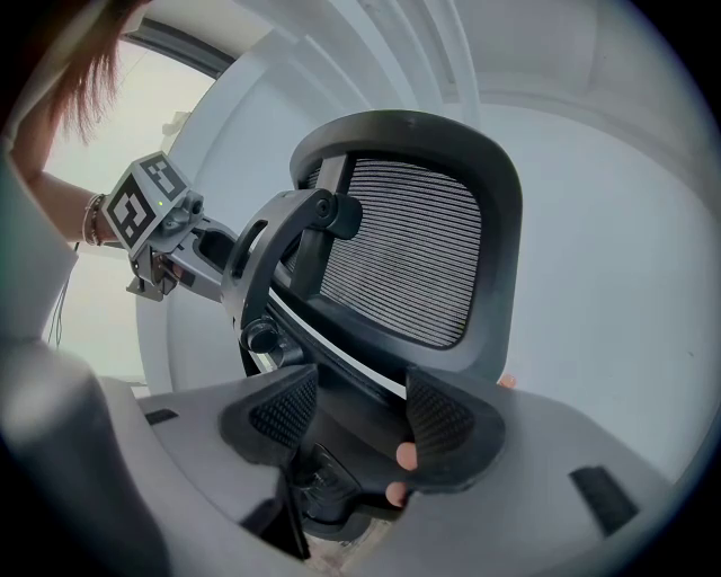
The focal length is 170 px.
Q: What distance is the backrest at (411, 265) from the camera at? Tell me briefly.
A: Approximately 4.2 inches.
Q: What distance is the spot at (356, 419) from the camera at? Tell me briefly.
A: Approximately 3.3 inches.
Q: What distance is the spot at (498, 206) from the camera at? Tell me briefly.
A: Approximately 3.3 inches.
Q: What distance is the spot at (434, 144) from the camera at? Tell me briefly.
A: Approximately 3.3 inches.
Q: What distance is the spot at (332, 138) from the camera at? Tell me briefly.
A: Approximately 4.3 inches.
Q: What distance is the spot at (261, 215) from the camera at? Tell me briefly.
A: Approximately 4.2 inches.
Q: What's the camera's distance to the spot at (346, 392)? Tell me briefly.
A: Somewhere near 3.5 inches.
